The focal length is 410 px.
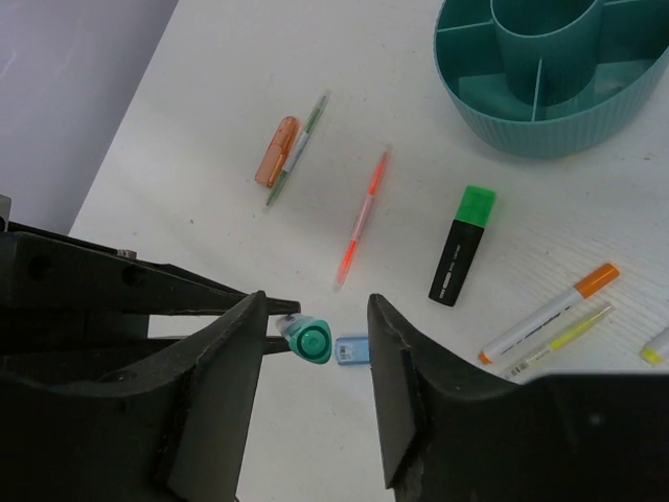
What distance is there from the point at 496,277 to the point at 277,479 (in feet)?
0.993

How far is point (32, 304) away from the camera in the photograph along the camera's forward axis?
123 millimetres

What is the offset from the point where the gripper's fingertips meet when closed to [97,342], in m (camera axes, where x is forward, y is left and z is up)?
(0.019, 0.092, -0.019)

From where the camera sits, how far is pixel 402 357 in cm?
8.9

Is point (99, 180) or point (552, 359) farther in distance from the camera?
point (99, 180)

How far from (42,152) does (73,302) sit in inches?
25.82

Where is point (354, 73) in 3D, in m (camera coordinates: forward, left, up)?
(0.444, -0.022, 0.200)

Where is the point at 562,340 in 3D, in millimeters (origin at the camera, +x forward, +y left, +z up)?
(313, -176, -64)

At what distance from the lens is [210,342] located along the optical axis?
0.315 ft

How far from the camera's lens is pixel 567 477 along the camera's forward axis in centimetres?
3.3

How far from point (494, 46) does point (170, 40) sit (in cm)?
51.7

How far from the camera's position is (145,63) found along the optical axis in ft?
2.222

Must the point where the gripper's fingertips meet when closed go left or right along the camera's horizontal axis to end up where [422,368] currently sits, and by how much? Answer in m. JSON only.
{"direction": "right", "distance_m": 0.024}

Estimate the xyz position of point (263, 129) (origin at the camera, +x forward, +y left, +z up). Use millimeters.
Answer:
(498, 86, 156)

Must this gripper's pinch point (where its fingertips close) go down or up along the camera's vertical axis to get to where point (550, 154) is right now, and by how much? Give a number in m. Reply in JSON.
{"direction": "up", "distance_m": 0.095}

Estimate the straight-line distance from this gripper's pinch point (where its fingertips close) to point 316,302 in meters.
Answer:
0.284

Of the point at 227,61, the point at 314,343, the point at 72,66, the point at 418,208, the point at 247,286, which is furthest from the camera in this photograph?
the point at 72,66

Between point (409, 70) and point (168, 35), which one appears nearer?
point (409, 70)

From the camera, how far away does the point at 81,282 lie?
136mm

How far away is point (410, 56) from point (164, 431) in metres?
0.432

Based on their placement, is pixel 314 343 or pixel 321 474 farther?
pixel 321 474

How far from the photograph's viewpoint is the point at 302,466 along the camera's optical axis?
41.4 centimetres

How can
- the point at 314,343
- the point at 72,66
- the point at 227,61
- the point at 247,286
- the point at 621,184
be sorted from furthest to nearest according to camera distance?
the point at 72,66 → the point at 227,61 → the point at 247,286 → the point at 621,184 → the point at 314,343

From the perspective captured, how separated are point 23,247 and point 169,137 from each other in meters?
0.518

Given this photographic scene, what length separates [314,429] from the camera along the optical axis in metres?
0.413

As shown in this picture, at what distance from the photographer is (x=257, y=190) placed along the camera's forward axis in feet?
1.608
